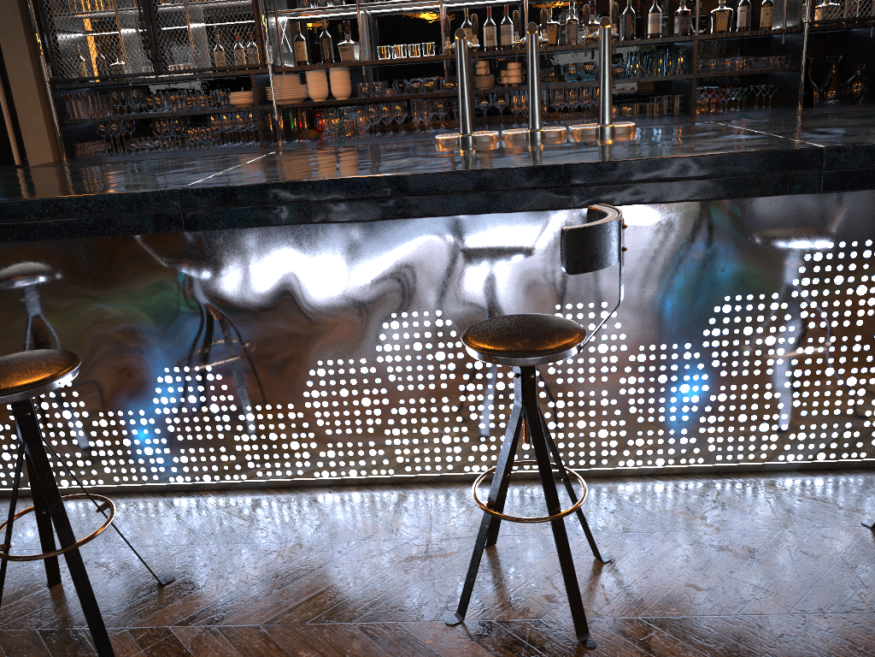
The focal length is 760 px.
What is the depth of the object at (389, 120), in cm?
541.7
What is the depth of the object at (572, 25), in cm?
522.3
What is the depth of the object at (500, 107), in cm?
549.3
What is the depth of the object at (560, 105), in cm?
533.9
